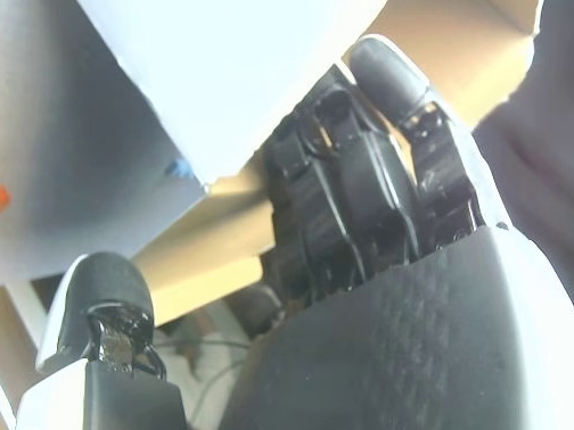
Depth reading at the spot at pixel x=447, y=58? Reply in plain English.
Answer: Measured from the camera, the spot at pixel x=447, y=58 is 0.27 metres away.
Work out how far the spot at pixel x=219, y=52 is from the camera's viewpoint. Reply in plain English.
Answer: In camera coordinates, the spot at pixel x=219, y=52 has a depth of 0.12 metres.
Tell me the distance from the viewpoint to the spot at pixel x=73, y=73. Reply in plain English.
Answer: The spot at pixel x=73, y=73 appears at a camera distance of 0.26 metres.
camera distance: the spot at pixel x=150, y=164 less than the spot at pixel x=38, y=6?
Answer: no
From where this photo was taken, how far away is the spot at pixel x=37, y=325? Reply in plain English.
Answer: The spot at pixel x=37, y=325 sits 0.62 metres from the camera.
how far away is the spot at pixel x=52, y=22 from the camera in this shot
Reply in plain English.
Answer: The camera's distance to the spot at pixel x=52, y=22 comes out to 0.23 metres.
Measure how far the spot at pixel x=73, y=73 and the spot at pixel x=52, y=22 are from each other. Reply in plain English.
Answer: Going straight from the spot at pixel x=73, y=73 to the spot at pixel x=52, y=22 covers 0.04 metres.
